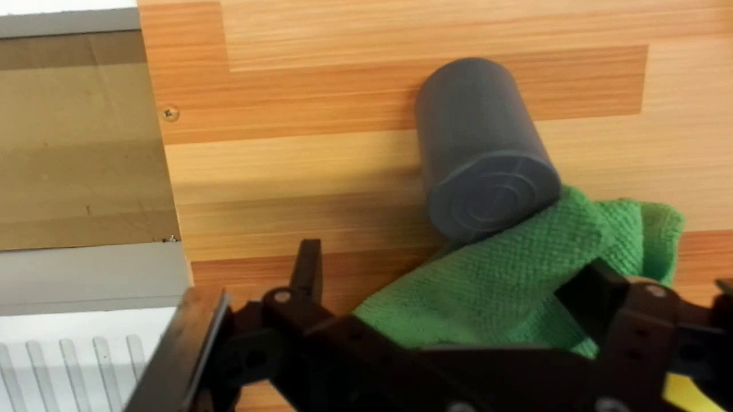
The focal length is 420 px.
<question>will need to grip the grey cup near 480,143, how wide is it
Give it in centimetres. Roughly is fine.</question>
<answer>4 centimetres.</answer>
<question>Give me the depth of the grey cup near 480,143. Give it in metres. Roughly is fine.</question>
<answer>0.14 metres.</answer>
